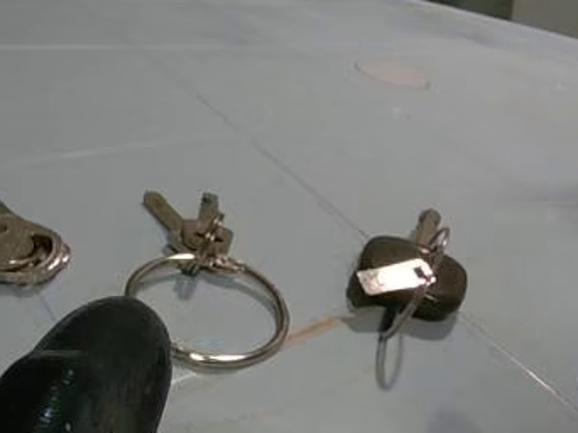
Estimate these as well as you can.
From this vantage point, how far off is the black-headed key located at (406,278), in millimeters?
around 198 mm

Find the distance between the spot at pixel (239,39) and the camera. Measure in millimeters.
around 452 mm

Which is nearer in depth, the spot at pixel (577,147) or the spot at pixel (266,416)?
the spot at pixel (266,416)

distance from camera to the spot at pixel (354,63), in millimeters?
around 463 mm

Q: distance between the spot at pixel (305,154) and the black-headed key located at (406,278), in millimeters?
around 112 mm

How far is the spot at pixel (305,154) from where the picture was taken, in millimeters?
around 298 mm

